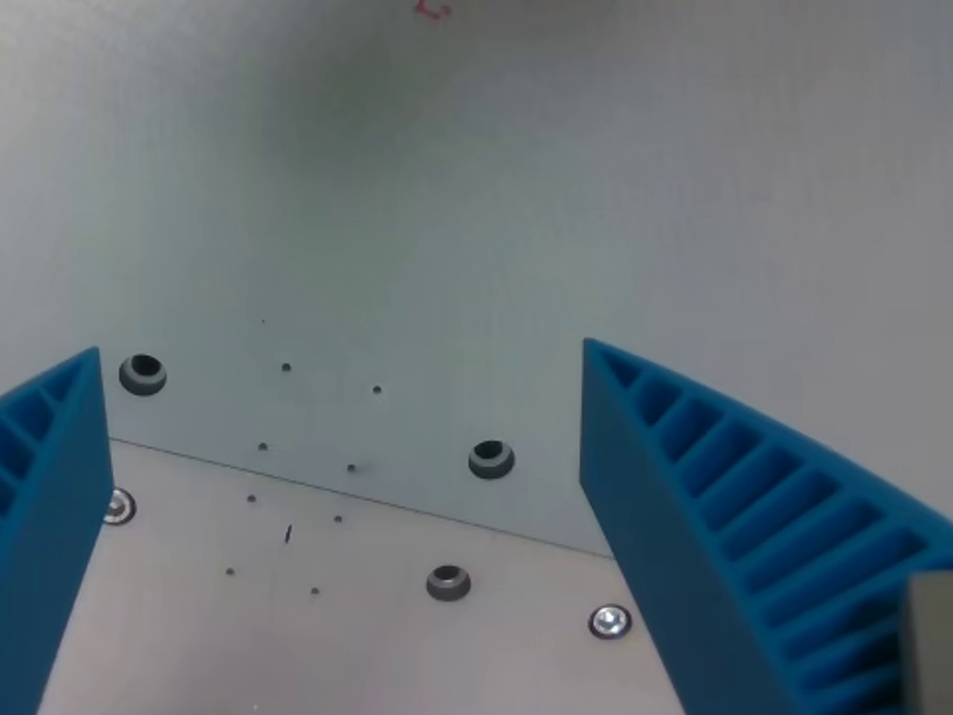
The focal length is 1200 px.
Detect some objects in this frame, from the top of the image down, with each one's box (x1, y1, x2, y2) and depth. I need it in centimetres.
- black rubber grommet: [119, 354, 167, 397]; 46.0 cm
- black rubber grommet: [469, 439, 516, 481]; 47.2 cm
- black rubber grommet: [425, 564, 473, 602]; 49.3 cm
- silver metal screw: [588, 604, 633, 640]; 50.0 cm

